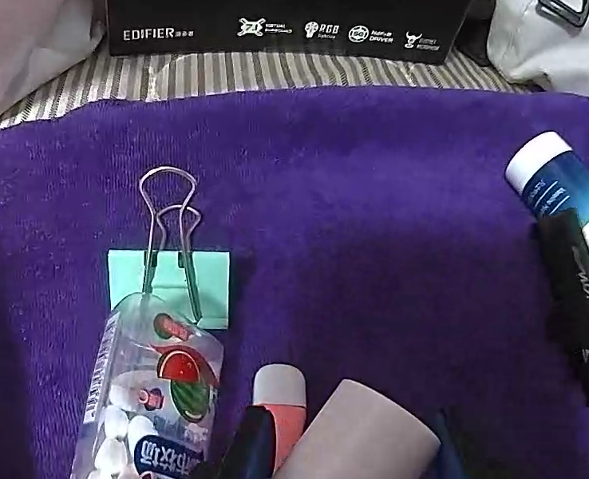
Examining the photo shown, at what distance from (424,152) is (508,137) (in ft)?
0.16

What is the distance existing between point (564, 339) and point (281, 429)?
10.8cm

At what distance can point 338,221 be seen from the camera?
0.655ft

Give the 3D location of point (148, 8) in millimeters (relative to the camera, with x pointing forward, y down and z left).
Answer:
(235, -124, 80)

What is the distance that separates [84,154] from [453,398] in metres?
0.16

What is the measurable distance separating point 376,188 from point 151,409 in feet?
0.46

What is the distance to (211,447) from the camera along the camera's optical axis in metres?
0.14

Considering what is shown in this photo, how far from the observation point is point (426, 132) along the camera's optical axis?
0.716ft

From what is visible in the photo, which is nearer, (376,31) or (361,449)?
(361,449)

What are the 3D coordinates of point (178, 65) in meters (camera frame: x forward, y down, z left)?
(0.258, -0.098, 0.066)

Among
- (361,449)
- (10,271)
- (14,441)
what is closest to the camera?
(361,449)

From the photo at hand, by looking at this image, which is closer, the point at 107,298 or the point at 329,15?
the point at 107,298

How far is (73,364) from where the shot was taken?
0.489 feet

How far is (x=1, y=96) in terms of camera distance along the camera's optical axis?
0.20 meters

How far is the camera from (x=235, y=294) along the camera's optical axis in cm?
17.4

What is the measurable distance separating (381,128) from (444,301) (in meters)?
0.08

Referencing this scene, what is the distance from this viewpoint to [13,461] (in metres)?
0.12

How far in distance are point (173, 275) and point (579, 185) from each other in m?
0.17

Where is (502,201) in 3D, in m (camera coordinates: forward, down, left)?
(0.222, -0.020, -0.100)

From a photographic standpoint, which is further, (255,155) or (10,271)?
(255,155)

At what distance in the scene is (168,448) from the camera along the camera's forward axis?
11.3 cm

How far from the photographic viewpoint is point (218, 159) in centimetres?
19.5

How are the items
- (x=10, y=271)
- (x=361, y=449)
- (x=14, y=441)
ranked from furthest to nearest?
(x=10, y=271) → (x=14, y=441) → (x=361, y=449)
